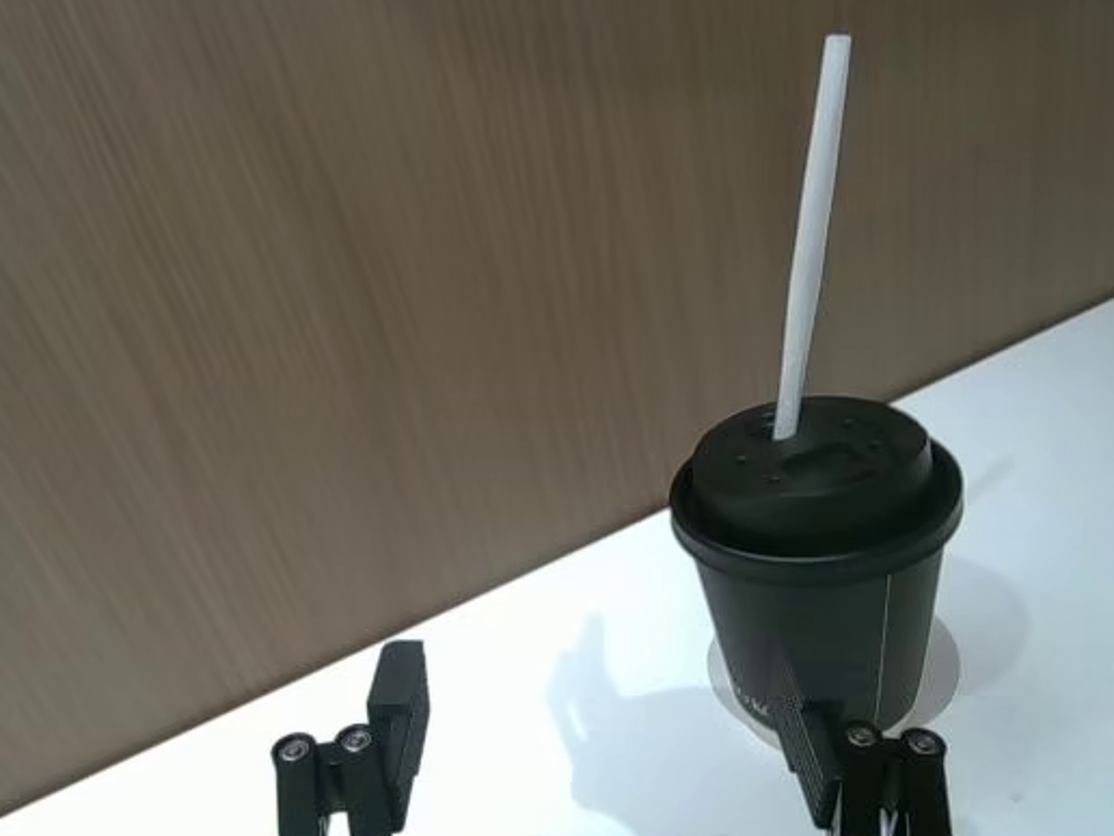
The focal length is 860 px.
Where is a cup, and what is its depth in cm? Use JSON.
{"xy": [814, 532], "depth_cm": 22.8}
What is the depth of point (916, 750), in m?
0.139
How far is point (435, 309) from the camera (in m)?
0.358
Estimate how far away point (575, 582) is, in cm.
42.3
